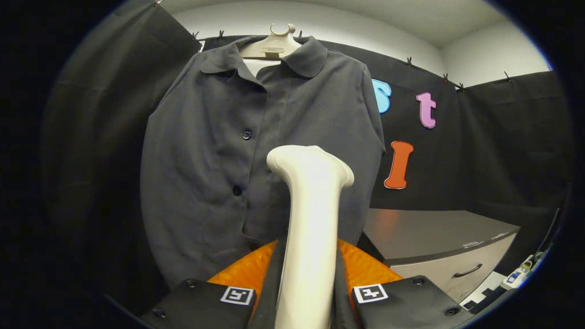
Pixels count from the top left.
Operator: how far away is the white garment steamer @ (x=310, y=220) from the camera in this shot
(Unit: cm) Round it. Answer in JSON.
Robot: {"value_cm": 12}
Operator: how far away is pixel (x=414, y=208) from the camera in this shot
(Unit: cm) Round it. Answer in JSON.
Robot: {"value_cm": 100}
Operator: how far away is the dark grey buttoned shirt @ (x=210, y=141) from the camera in this shot
(Unit: cm) Round it. Answer in JSON.
Robot: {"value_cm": 30}
Operator: how far away is the grey cabinet @ (x=449, y=249) from the camera in this shot
(Unit: cm) Round it. Answer in JSON.
Robot: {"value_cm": 20}
Operator: how far away is pixel (x=419, y=67) from the camera in this shot
(Unit: cm) Round it. Answer in JSON.
Robot: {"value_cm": 102}
Operator: how far away is pixel (x=327, y=100) from the camera in this shot
(Unit: cm) Round it. Answer in JSON.
Robot: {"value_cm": 32}
Operator: Distance of the grey cabinet @ (x=449, y=249) relative to pixel (x=181, y=166) (cm)? Round it. Answer in JSON.
Robot: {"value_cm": 51}
Operator: the depth at pixel (x=181, y=166) (cm)? Round it. Answer in JSON.
Robot: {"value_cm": 29}
